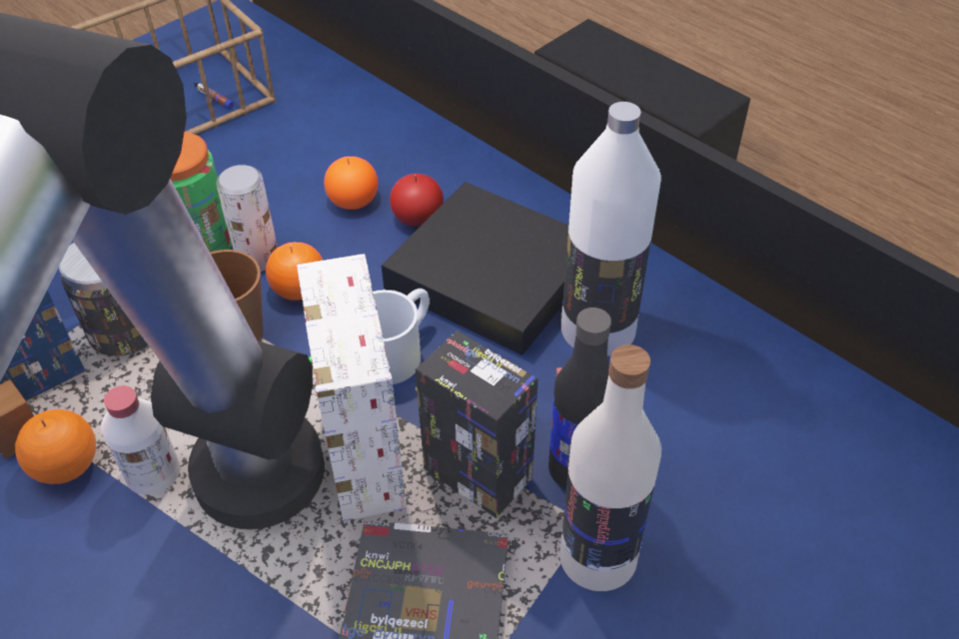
> Quick one: depth of the bottle at (138,442)? Use a full sentence.
Looking through the camera, the bottle at (138,442) is about 97.5 centimeters away.
> Let me know whether the can at (247,213) is farther from the camera than 53 centimeters.
Yep
> Need the farther of point (650,275) and the box at (477,421) from the camera. Use a full sentence.
Of point (650,275) and the box at (477,421), the camera is farther from point (650,275).
> What's the range from the camera to point (140,247)? Use a full sentence.
The estimated depth of point (140,247) from the camera is 68.9 centimeters.
> depth check: point (775,37) beyond point (33,478)?
Yep
> In terms of distance from the camera, does point (304,442) exceed point (625,81)?
Nope
